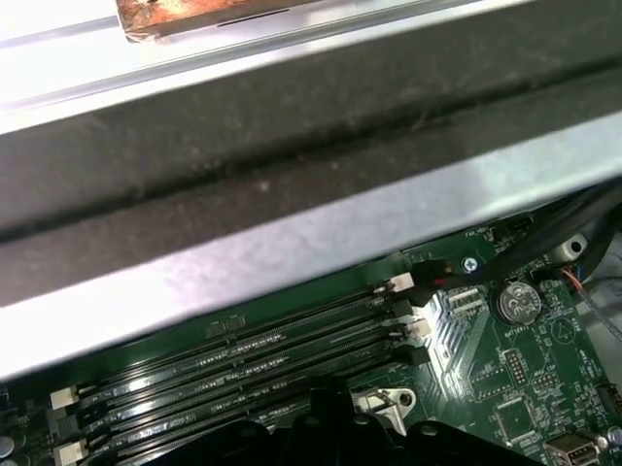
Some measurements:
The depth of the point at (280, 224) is 1.2 in.
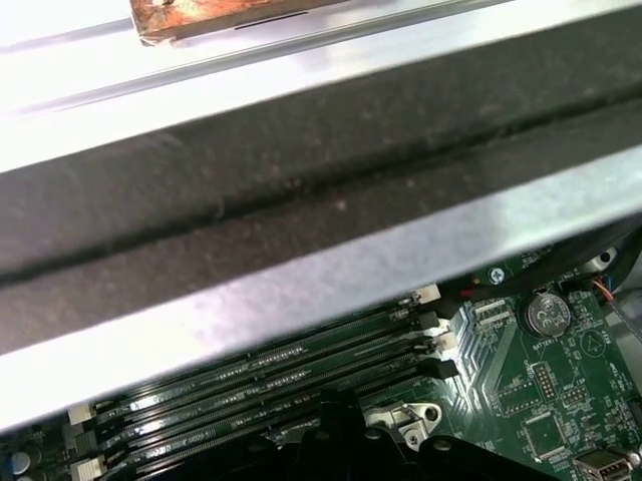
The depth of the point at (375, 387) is 6.7 in.
